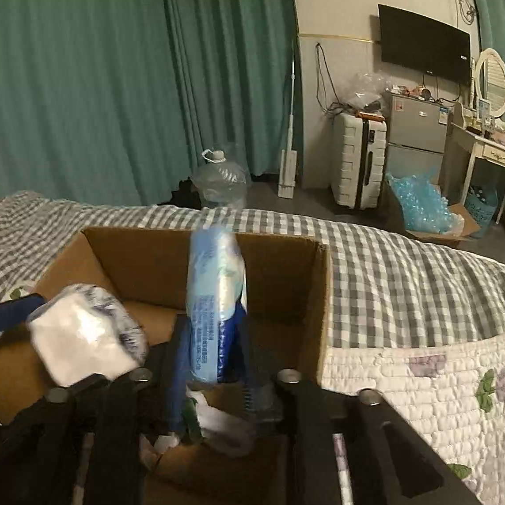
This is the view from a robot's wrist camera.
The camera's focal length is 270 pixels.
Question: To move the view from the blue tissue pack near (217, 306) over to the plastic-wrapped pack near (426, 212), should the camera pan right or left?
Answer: right

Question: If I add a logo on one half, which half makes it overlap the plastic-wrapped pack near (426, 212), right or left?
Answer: right

